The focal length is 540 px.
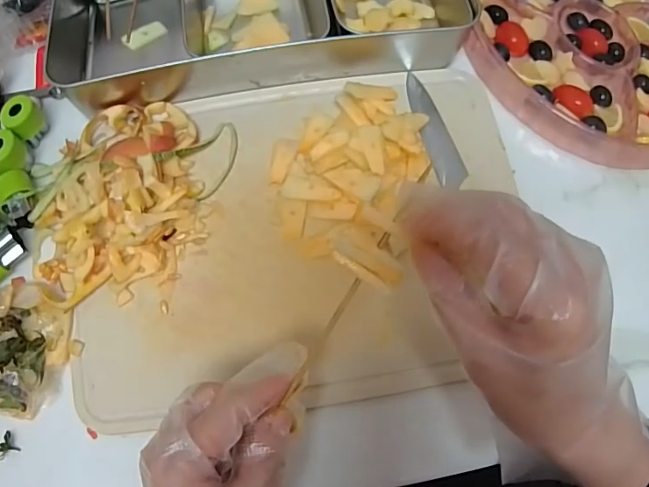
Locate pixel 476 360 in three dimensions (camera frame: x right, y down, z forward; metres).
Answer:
(0.067, 0.050, 0.227)

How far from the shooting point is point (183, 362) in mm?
346

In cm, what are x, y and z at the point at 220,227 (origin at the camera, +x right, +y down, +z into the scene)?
(-7.3, -1.1, 37.4)

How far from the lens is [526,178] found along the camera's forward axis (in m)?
0.395

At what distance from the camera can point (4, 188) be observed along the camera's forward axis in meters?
0.363

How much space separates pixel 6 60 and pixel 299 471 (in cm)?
44.8

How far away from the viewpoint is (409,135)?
370mm

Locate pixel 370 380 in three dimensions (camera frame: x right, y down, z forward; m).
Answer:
(0.030, 0.088, 0.342)

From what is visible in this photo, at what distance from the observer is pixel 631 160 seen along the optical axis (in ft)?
1.284

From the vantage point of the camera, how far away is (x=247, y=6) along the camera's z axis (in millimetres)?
438

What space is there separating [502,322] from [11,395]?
309 mm

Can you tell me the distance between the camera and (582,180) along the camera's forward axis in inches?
15.71

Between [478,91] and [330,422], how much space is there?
0.278 metres

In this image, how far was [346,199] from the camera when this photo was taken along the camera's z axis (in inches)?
14.67

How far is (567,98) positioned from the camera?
409mm
